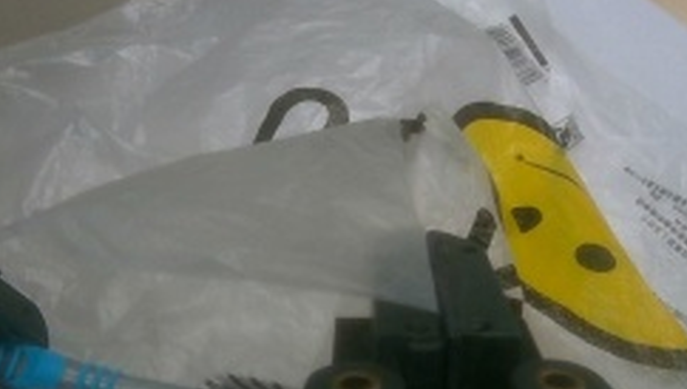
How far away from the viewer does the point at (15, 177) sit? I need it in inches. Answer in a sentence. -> From the lens, the point at (15, 177) is about 10.3 in away.
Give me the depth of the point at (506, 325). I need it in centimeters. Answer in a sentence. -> From the viewpoint of this photo, the point at (506, 325) is 8.1 cm away.
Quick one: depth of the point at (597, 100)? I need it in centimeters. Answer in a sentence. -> The camera is separated from the point at (597, 100) by 32.3 cm.
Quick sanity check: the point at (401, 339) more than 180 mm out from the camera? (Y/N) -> N.
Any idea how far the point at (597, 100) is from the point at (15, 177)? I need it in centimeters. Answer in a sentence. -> A string stretched from the point at (597, 100) to the point at (15, 177) would measure 28.0 cm.
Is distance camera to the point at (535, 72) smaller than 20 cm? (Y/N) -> N.
